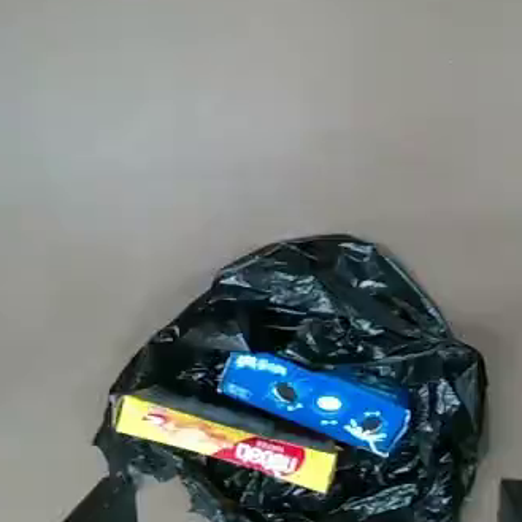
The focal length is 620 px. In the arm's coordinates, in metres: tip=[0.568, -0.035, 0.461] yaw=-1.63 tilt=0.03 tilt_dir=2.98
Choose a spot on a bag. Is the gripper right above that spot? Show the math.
Bag: pixel (327, 303)
Where the gripper would land: (353, 276)
Error right in the picture ~ -0.022 m
Error up in the picture ~ -0.019 m
Picture right, in the arm's axes = (cos(yaw), sin(yaw)) = (cos(-1.63), sin(-1.63)) = (-0.059, -0.998)
Picture up, in the arm's axes = (-sin(yaw), cos(yaw)) = (0.998, -0.059)
Move = error right * picture right + error up * picture up = -0.022 * (-0.059, -0.998) + (-0.019) * (0.998, -0.059) = (-0.018, 0.023) m
New position = tip + move = (0.568, -0.035) + (-0.018, 0.023) = (0.550, -0.012) m
Distance to move = sqrt((-0.018)**2 + 0.023**2) = 0.029 m
Lined up (within 0.02 m)? 0.029 >= 0.02, so no
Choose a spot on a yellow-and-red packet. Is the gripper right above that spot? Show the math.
Yellow-and-red packet: pixel (299, 464)
Where the gripper would land: (353, 276)
Error right in the picture ~ -0.050 m
Error up in the picture ~ -0.166 m
Picture right, in the arm's axes = (cos(yaw), sin(yaw)) = (cos(-1.63), sin(-1.63)) = (-0.059, -0.998)
Picture up, in the arm's axes = (-sin(yaw), cos(yaw)) = (0.998, -0.059)
Move = error right * picture right + error up * picture up = -0.050 * (-0.059, -0.998) + (-0.166) * (0.998, -0.059) = (-0.163, 0.060) m
New position = tip + move = (0.568, -0.035) + (-0.163, 0.060) = (0.405, 0.025) m
Distance to move = sqrt((-0.163)**2 + 0.060**2) = 0.174 m
Lined up (within 0.02 m)? 0.174 >= 0.02, so no
